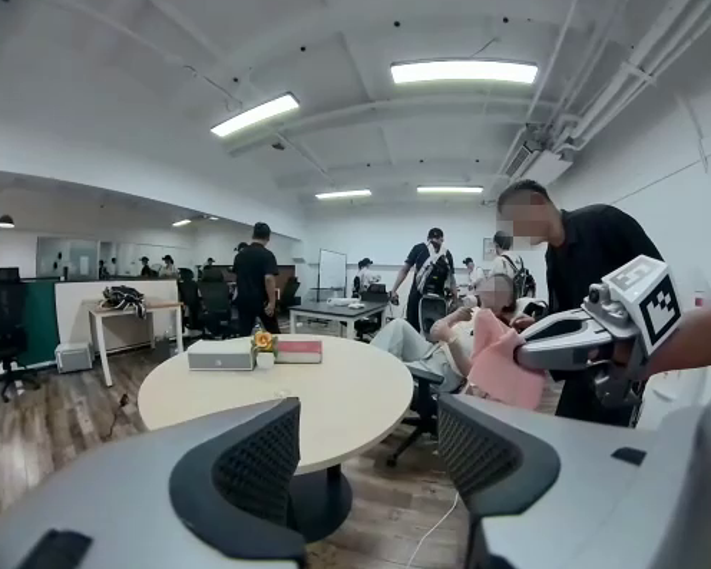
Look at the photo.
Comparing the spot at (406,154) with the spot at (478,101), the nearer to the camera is the spot at (478,101).
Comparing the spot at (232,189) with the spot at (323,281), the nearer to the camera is the spot at (232,189).
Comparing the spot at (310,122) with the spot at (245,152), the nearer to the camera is the spot at (310,122).
